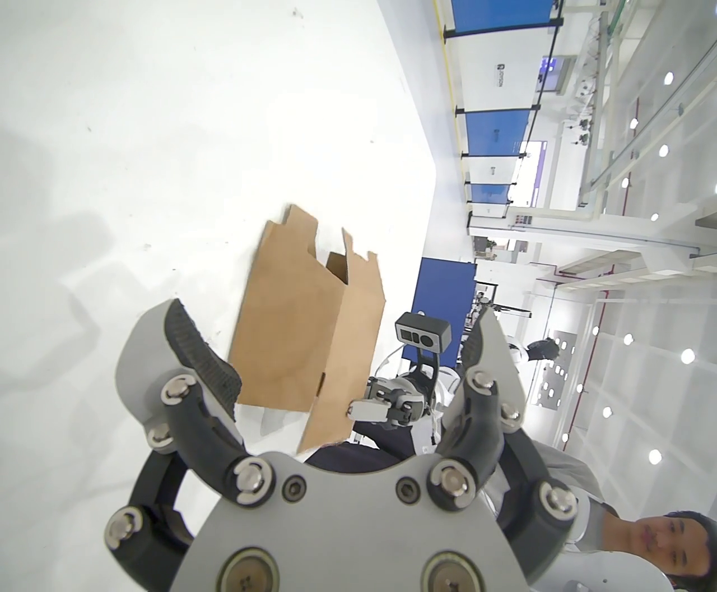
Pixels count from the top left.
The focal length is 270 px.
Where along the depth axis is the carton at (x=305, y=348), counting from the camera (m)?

0.245 m

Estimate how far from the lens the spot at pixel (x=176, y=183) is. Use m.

0.152 m

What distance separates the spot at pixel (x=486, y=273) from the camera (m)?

6.119 m

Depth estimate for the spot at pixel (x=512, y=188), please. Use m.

5.138 m

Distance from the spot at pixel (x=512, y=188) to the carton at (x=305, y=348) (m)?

6.313 m

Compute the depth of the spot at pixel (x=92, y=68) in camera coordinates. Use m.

0.105 m

